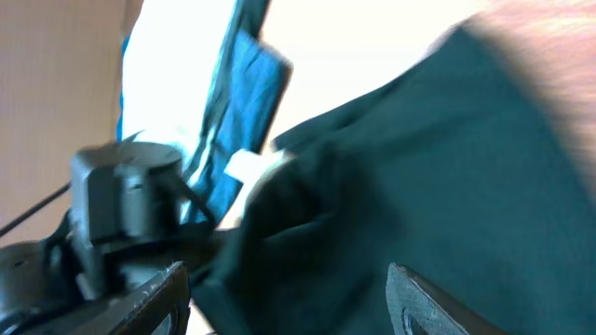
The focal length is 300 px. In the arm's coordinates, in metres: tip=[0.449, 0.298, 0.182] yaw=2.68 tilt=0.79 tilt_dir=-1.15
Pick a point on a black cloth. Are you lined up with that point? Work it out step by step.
Black cloth: pixel (429, 184)
Spot straight below the gripper: (441, 218)
Gap right in the image ≈ -0.008 m
Gap up in the image ≈ 0.027 m
Image right, in the arm's axes = (cos(yaw), sin(yaw)) = (cos(2.68), sin(2.68)) = (-0.895, 0.445)
Image up, in the arm's axes = (-sin(yaw), cos(yaw)) = (-0.445, -0.895)
Move = gap right · image right + gap up · image up = -0.008 · (-0.895, 0.445) + 0.027 · (-0.445, -0.895) = (-0.005, -0.028) m
Goal = tip + move = (0.449, 0.298) + (-0.005, -0.028) = (0.444, 0.270) m
Distance to move = √((-0.005)² + (-0.028)²) = 0.028 m
Lined up (within 0.02 m)? 0.028 ≥ 0.02, so no
